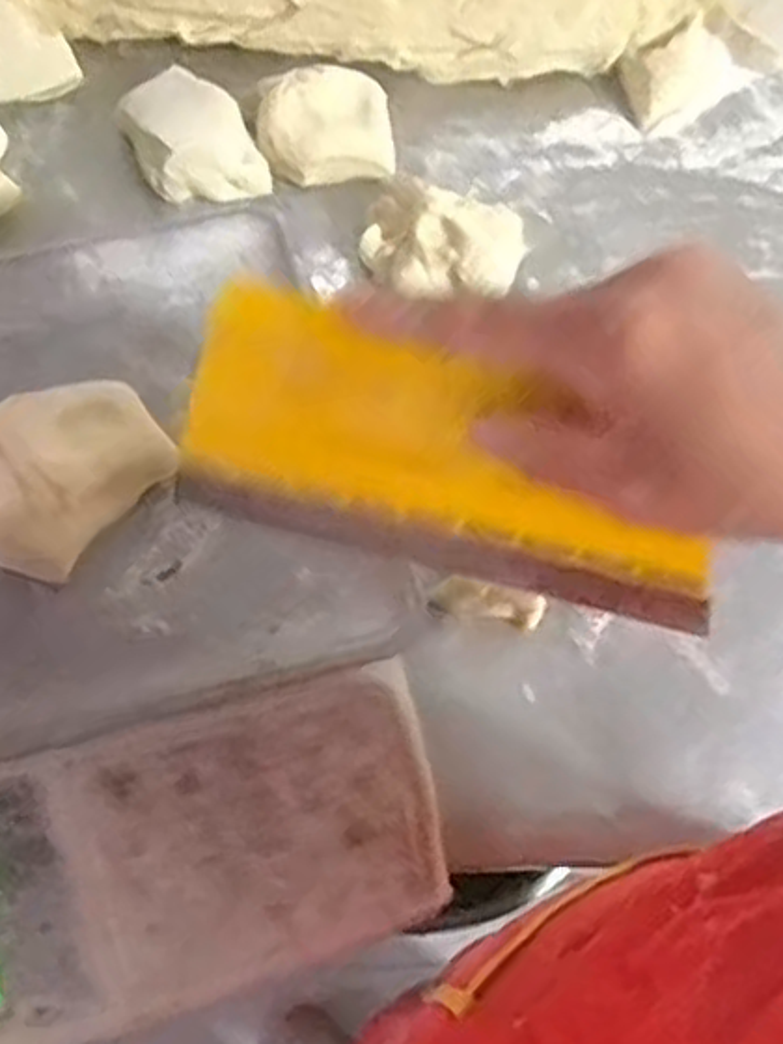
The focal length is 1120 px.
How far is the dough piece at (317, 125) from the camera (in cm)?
68.0
